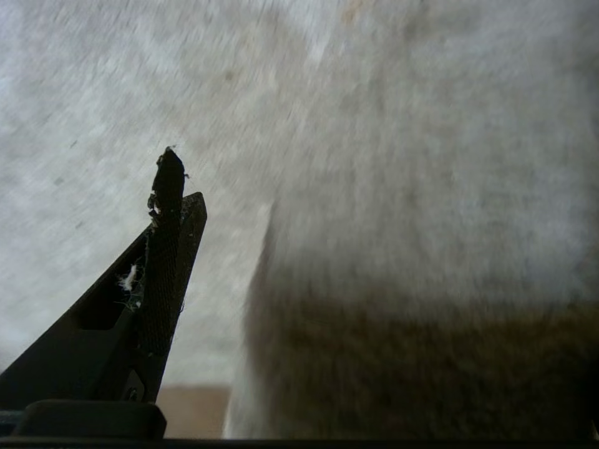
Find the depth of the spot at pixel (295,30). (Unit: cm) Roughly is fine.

The depth is 21 centimeters.

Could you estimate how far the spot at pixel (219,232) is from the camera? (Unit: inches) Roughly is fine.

About 13 inches from the camera.

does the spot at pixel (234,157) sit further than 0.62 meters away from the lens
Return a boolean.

False

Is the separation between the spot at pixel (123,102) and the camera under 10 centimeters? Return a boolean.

False

